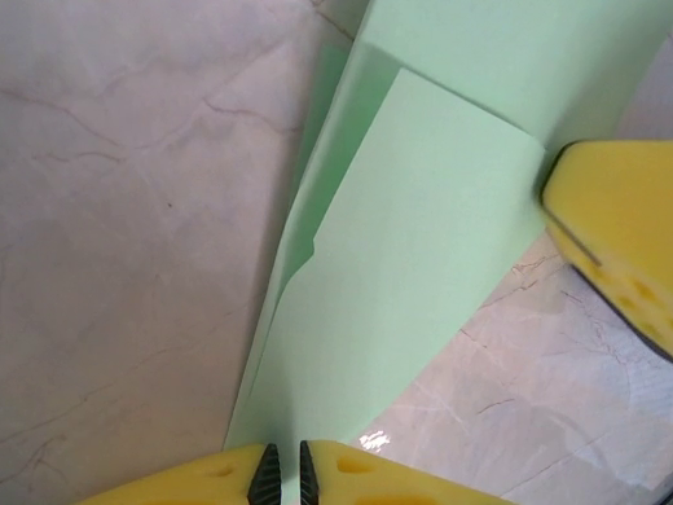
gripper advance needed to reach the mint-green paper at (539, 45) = 4.8cm
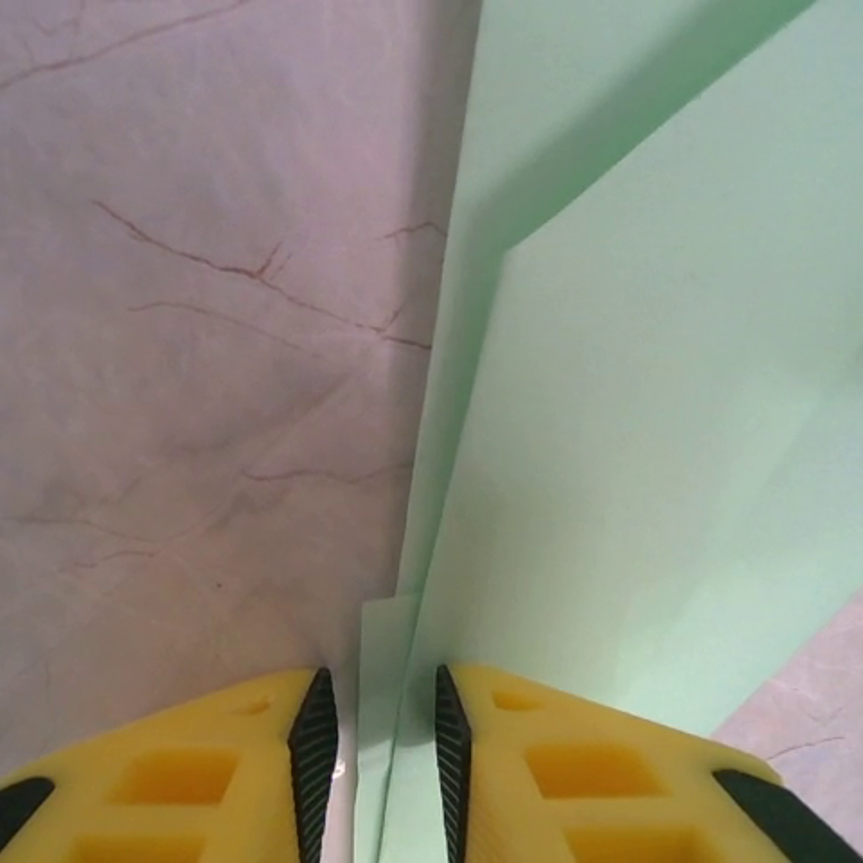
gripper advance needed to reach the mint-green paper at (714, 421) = 1.7cm
